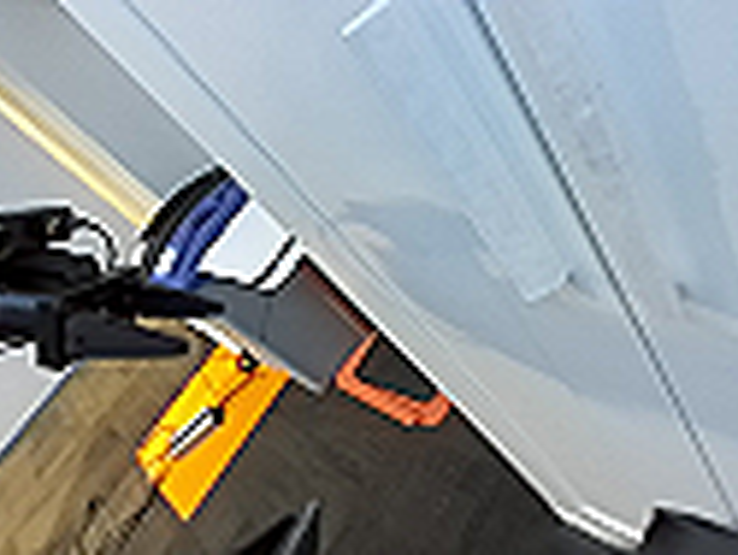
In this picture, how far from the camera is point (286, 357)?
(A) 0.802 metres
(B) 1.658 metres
(B) 1.658 metres
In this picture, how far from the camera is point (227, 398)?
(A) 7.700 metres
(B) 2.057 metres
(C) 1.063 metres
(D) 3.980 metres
(B) 2.057 metres
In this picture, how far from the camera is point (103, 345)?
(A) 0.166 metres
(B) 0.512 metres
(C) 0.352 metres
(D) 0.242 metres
(C) 0.352 metres
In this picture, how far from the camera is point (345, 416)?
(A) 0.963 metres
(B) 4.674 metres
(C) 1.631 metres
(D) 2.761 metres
(C) 1.631 metres
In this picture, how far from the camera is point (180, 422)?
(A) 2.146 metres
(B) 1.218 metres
(A) 2.146 metres
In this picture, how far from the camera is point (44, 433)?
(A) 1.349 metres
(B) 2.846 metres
(B) 2.846 metres
